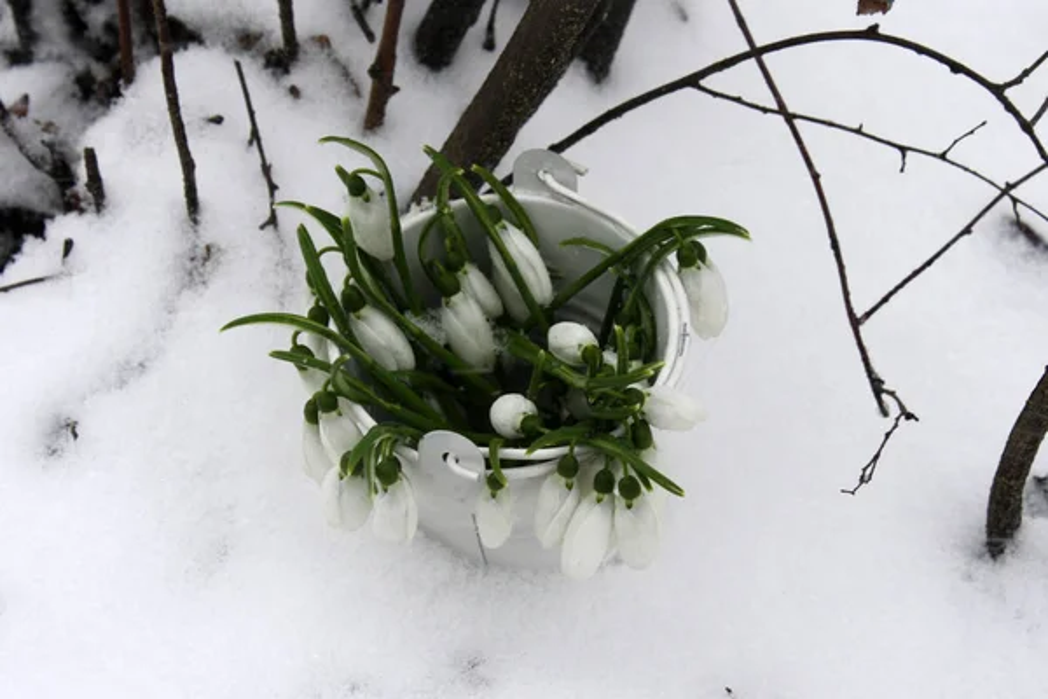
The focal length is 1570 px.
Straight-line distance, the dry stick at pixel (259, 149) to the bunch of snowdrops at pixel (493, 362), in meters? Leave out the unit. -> 0.119
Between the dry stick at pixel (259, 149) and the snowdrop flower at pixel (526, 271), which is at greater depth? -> dry stick
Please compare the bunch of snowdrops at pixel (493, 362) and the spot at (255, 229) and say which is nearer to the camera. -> bunch of snowdrops at pixel (493, 362)
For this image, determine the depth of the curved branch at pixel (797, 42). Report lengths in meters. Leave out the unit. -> 0.406
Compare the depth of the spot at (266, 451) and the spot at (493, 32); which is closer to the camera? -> spot at (266, 451)
